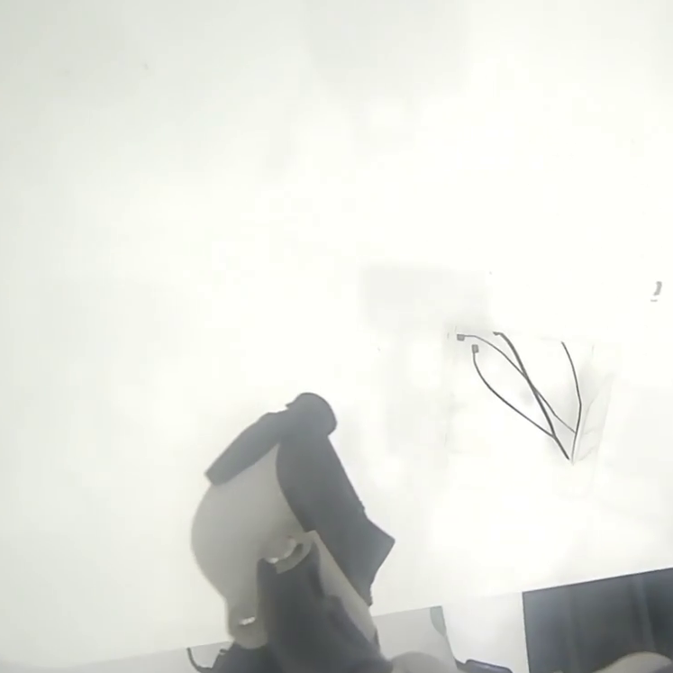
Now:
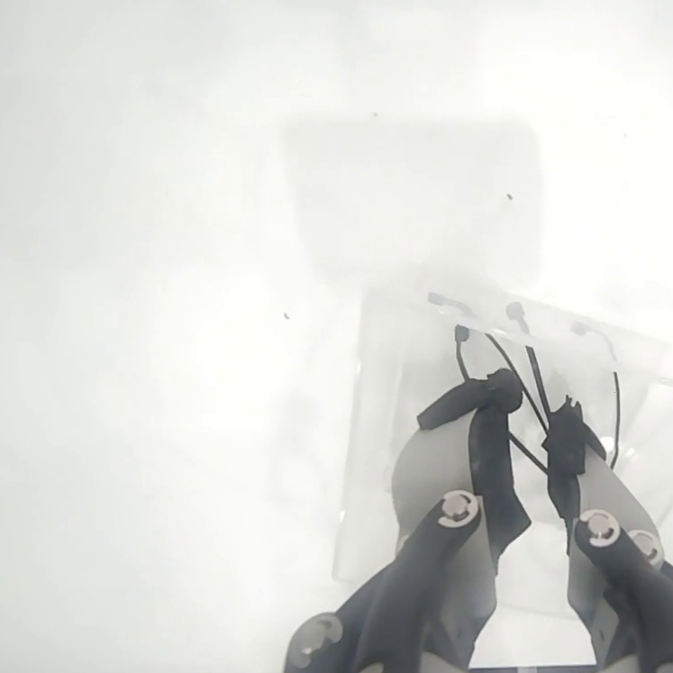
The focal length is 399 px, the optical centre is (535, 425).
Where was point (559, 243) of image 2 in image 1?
[522, 296]
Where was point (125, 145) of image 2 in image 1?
[308, 280]
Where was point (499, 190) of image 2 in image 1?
[488, 275]
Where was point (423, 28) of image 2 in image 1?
[446, 213]
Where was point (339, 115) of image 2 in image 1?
[409, 253]
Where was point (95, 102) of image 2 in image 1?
[296, 263]
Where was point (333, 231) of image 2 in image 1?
[407, 306]
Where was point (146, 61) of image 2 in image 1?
[322, 244]
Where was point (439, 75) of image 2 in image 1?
[454, 230]
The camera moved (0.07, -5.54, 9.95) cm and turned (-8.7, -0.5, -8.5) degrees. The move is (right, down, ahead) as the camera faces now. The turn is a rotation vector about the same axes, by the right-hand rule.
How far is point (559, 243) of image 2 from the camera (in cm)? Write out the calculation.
Match in image 1: (522, 296)
Lens distortion: small
Corrected for the turn = (522, 296) rotated by (8.7, 0.5, 8.5) degrees = (550, 225)
Parallax in y = 225 − 243 = -18 px
Pixels from centre = 225 − 425 = -200 px
Depth = (focal length × move down − pixels from centre × move ahead) ÷ parallax = (399 × (-5.54) − (-200) × 9.95) ÷ (-18) = (-2210.46 − (-1990)) ÷ (-18) = -220.46 ÷ (-18) = 12.2 cm
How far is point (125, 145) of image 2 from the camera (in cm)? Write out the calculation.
Match in image 1: (308, 280)
Lens distortion: small
Corrected for the turn = (308, 280) rotated by (8.7, 0.5, 8.5) degrees = (325, 173)
Parallax in x = 325 − 125 = 200 px
Pixels from centre = 325 − 535 = -210 px
Depth = (focal length × move right − pixels from centre × move ahead) ÷ parallax = (399 × 0.07 − (-210) × 9.95) ÷ 200 = (27.93 − (-2089.5)) ÷ 200 = 2117.43 ÷ 200 = 10.6 cm
